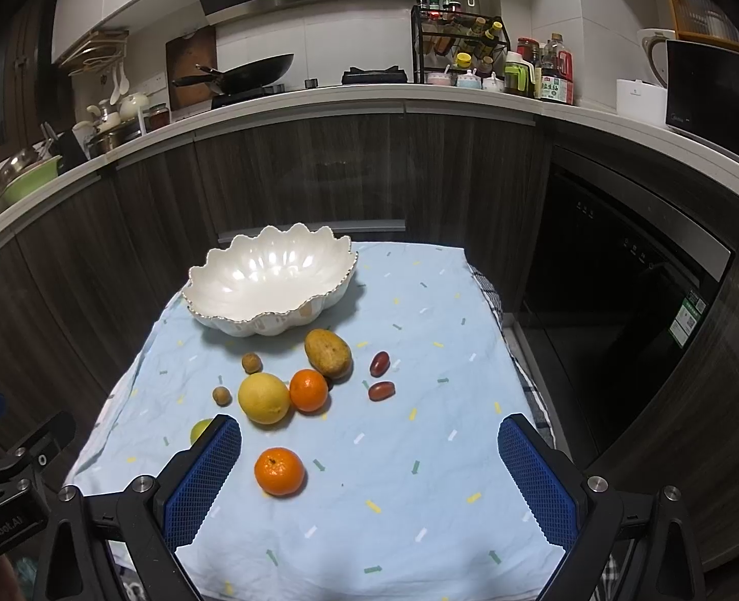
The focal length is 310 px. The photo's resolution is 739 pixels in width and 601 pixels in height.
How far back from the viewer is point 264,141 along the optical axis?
729 mm

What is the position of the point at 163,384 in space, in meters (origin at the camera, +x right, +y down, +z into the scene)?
(-0.284, 0.110, 0.355)

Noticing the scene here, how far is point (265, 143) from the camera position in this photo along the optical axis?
0.733m

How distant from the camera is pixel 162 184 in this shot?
2.557 feet

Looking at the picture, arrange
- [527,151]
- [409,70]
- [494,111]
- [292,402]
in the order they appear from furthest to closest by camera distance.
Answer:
[409,70] → [527,151] → [494,111] → [292,402]

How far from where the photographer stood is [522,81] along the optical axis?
725 mm

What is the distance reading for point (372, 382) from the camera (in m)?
0.357

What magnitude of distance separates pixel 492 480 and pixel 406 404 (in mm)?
126

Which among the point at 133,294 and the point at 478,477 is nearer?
the point at 478,477

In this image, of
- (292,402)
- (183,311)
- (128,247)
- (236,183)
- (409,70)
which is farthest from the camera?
(409,70)

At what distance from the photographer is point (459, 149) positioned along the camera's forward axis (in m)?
0.733

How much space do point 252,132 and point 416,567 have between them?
91.9 centimetres

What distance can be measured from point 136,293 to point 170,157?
0.519 metres

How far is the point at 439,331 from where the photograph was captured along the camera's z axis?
418mm

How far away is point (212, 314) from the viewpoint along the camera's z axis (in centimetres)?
44.8

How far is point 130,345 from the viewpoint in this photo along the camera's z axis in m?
0.885

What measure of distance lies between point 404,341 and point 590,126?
578mm

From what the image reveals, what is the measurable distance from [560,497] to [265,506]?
10.53 inches

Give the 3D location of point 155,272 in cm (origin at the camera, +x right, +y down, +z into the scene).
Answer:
(-79.3, -11.9, 97.3)

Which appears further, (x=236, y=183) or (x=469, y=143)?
(x=236, y=183)

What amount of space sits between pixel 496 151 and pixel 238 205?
0.736 meters

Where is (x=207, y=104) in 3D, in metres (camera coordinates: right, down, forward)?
(-0.706, -0.880, 1.055)

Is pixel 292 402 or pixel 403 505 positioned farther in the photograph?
pixel 292 402
